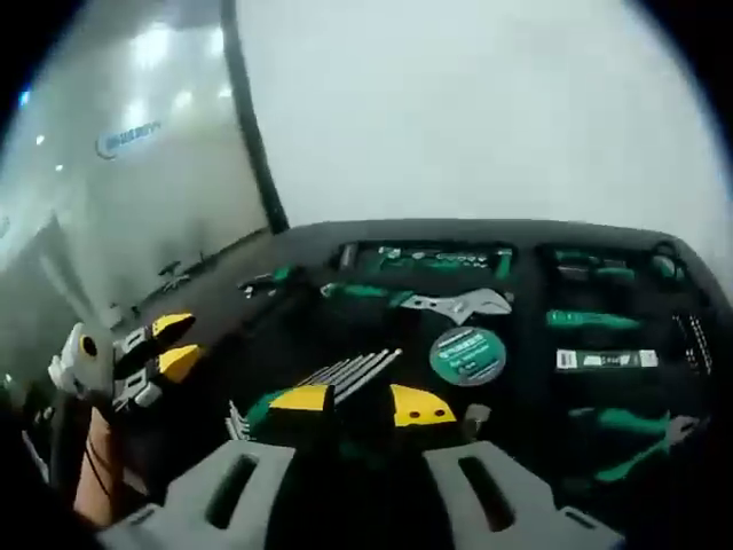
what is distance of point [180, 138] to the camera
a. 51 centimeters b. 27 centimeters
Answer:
a. 51 centimeters
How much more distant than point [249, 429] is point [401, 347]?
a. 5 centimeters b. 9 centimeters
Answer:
a. 5 centimeters
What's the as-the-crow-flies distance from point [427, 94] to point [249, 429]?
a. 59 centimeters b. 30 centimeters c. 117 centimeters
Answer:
a. 59 centimeters
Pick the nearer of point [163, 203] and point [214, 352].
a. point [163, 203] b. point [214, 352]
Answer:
b. point [214, 352]
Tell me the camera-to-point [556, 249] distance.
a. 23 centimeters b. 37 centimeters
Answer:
a. 23 centimeters
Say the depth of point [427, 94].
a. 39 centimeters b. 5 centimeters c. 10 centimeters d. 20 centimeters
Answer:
a. 39 centimeters
